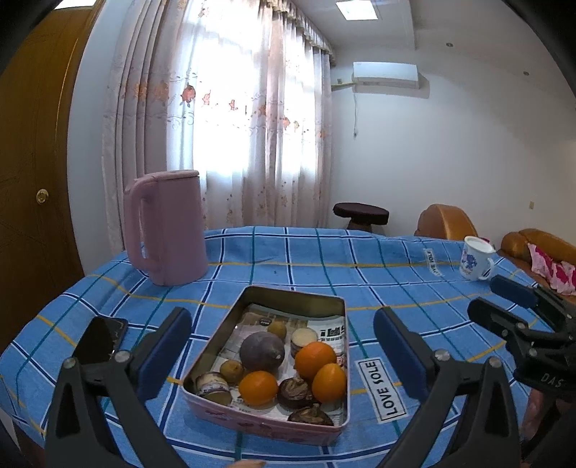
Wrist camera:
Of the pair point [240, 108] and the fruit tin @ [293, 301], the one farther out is point [240, 108].
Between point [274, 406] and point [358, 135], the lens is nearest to point [274, 406].
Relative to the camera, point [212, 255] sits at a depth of 50.8 cm.
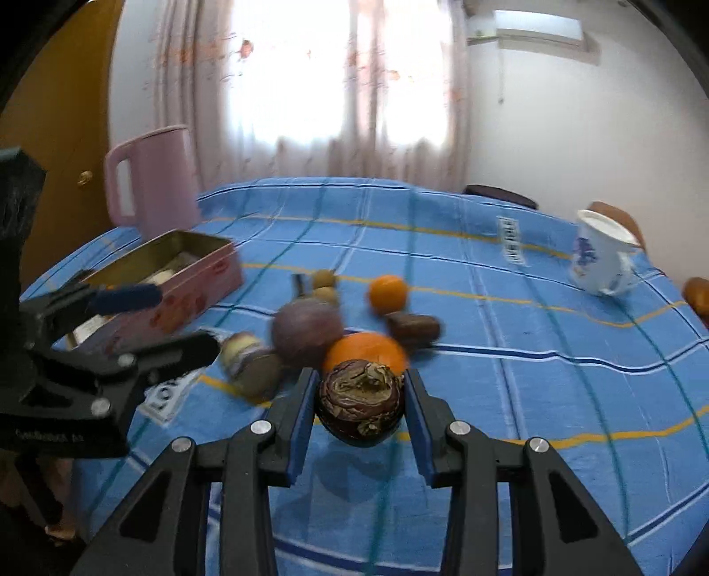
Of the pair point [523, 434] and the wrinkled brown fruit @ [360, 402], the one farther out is point [523, 434].
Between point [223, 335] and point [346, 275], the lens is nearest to point [223, 335].
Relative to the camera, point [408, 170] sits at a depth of 174.0 cm.
